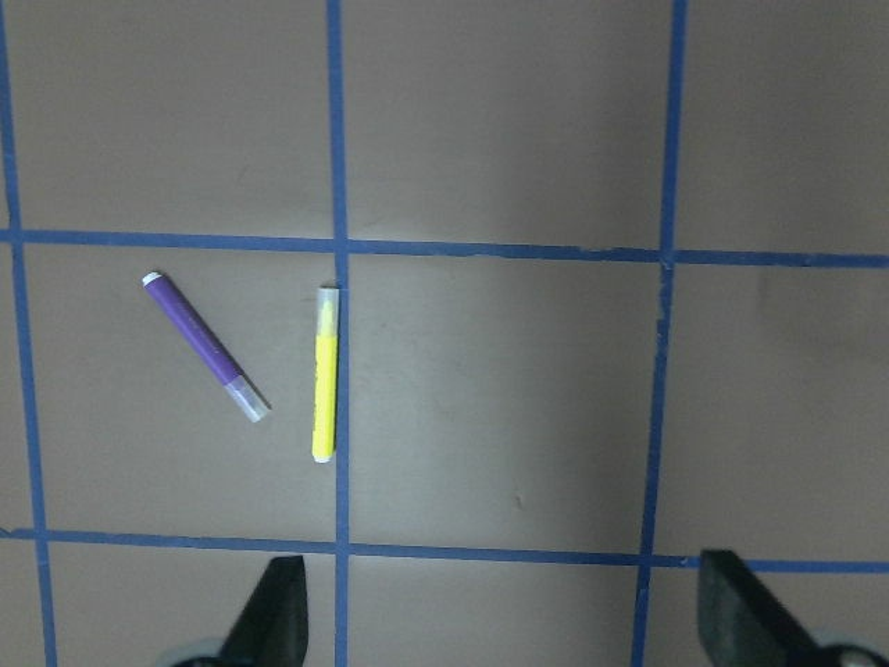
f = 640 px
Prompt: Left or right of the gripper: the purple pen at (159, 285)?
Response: From what I can see, left.

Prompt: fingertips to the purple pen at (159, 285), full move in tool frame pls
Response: Go 0.227 m left, 0.059 m up and 0.318 m forward.

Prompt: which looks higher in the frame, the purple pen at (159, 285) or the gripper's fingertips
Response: The purple pen at (159, 285) is higher in the frame.

